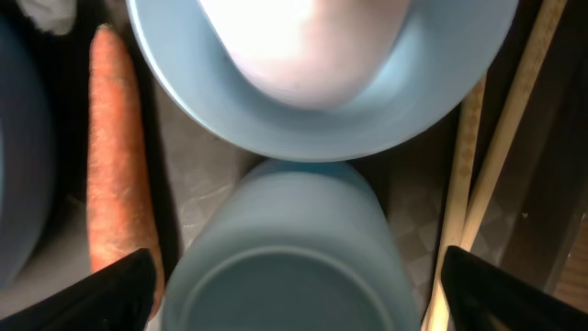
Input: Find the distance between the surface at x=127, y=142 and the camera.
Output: I'd estimate 128 millimetres.
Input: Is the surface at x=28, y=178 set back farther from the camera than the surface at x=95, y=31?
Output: nope
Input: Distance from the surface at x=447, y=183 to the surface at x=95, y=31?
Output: Looks like 183 millimetres.
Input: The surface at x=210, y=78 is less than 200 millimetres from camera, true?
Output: yep
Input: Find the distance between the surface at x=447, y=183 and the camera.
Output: It's about 137 millimetres away.
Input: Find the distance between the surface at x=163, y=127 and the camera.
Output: Around 146 millimetres.
